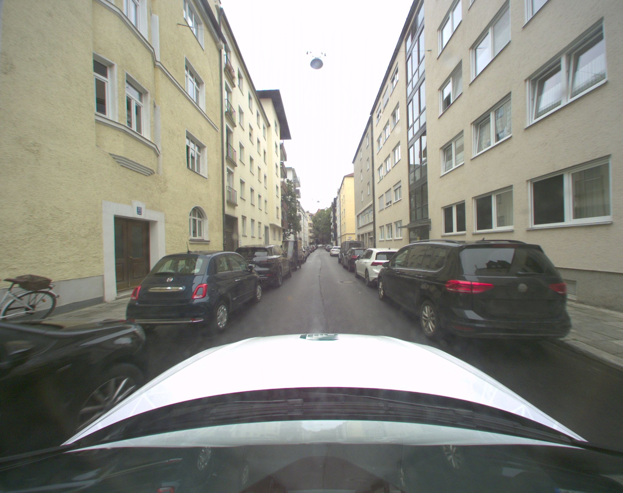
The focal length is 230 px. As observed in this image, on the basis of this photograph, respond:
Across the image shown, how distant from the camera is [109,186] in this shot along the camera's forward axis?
21.1 feet

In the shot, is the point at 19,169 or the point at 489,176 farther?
the point at 489,176

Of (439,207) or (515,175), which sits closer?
(515,175)

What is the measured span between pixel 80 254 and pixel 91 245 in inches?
13.5

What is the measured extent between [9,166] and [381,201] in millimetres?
21080

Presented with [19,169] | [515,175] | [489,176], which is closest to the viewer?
[19,169]

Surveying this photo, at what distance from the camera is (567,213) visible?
217 inches

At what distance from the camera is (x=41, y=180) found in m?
4.88

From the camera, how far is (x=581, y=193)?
556 cm

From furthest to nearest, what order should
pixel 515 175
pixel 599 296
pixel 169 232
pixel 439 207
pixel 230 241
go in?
pixel 230 241, pixel 439 207, pixel 169 232, pixel 515 175, pixel 599 296

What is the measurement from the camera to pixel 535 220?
634 cm

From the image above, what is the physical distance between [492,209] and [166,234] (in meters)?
11.6

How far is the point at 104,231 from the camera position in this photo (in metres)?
6.26

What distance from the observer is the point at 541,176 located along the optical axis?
6104 millimetres

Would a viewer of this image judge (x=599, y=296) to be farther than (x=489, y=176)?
No

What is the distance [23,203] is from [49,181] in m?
0.71

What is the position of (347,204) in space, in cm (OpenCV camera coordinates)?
(701, -884, 5191)

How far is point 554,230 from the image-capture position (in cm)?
574

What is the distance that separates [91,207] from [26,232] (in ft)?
4.92

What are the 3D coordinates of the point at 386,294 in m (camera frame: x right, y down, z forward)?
(1.90, 1.32, 6.30)

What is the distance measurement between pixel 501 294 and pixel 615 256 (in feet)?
12.0

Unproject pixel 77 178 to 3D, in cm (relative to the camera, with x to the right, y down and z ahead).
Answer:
(-572, -156, 559)

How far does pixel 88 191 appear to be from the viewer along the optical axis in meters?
5.86
